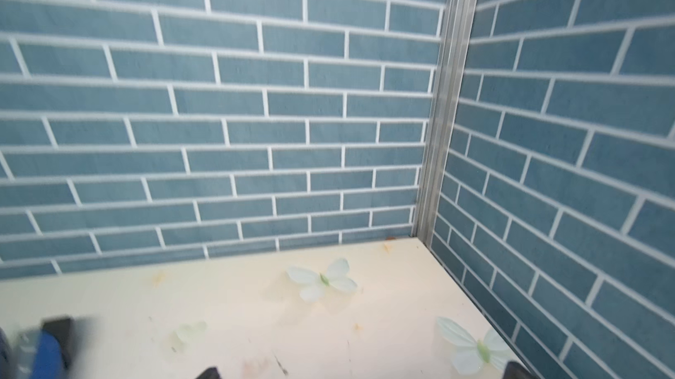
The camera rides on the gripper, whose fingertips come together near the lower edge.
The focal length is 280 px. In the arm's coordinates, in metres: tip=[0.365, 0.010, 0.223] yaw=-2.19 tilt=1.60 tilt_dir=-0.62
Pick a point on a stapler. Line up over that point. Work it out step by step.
Stapler: pixel (23, 378)
Where the gripper would land: below the image
Offset right in the image ≈ -0.313 m
Offset up in the image ≈ 0.111 m
Image right, in the arm's axes = (cos(yaw), sin(yaw)) = (cos(-2.19), sin(-2.19)) = (-0.580, -0.814)
Image up, in the arm's axes = (-sin(yaw), cos(yaw)) = (0.814, -0.580)
Move = offset right × image right + offset up × image up = -0.313 × (-0.580, -0.814) + 0.111 × (0.814, -0.580) = (0.272, 0.190) m
Goal = tip + move = (0.365, 0.010) + (0.272, 0.190) = (0.637, 0.200) m
Length of the move = √(0.272² + 0.190²) = 0.332 m
Lined up already (within 0.02 m)? 0.332 ≥ 0.02, so no
